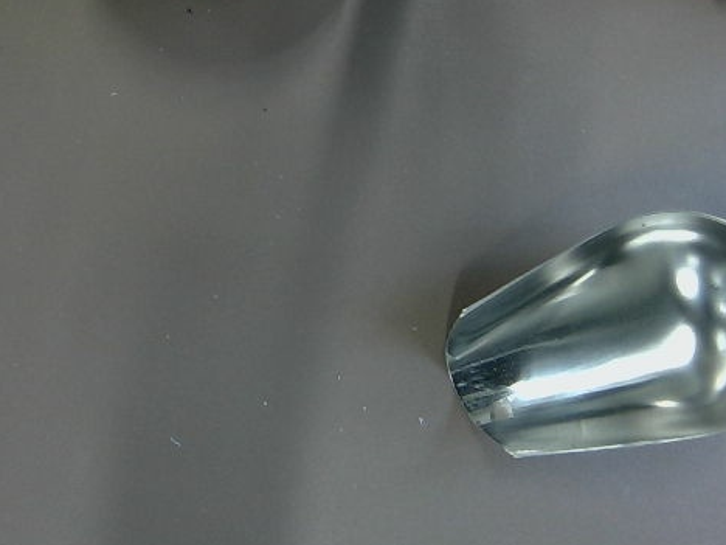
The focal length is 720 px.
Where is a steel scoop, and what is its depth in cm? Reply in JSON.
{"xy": [632, 339], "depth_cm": 32.5}
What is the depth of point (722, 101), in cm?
36.2
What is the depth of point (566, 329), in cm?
33.0
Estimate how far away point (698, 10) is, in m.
0.369
